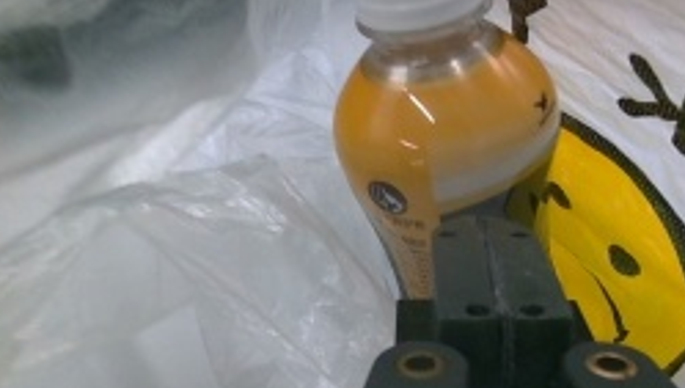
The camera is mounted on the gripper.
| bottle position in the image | (449, 108) |
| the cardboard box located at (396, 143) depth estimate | Cardboard box not visible. |
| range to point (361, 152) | 0.15 m. |
